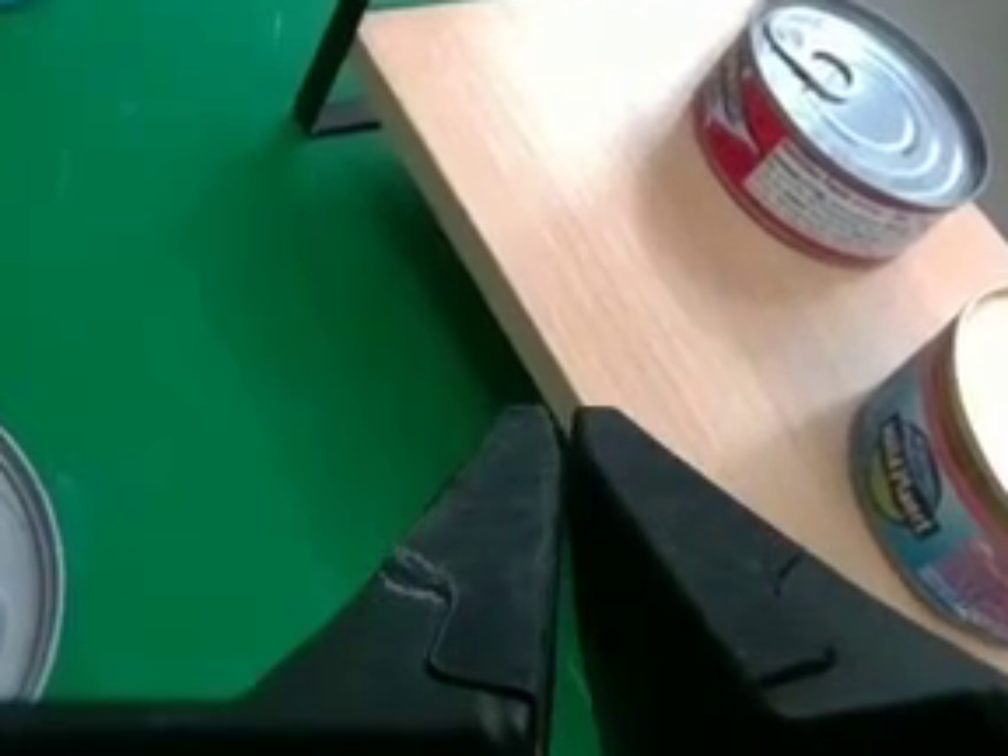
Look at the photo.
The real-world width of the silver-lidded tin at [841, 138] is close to 7.6 centimeters.
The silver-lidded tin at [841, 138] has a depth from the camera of 32.3 centimeters.
